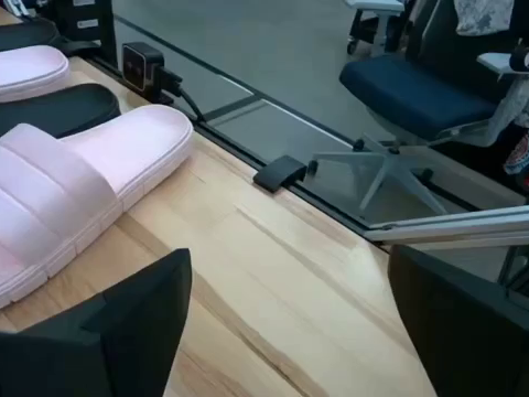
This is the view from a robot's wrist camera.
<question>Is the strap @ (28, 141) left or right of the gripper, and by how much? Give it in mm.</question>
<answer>Left by 174 mm.</answer>
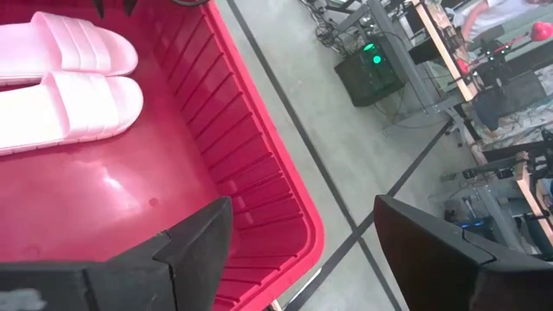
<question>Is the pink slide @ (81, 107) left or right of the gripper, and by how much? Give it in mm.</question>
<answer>Left by 292 mm.</answer>
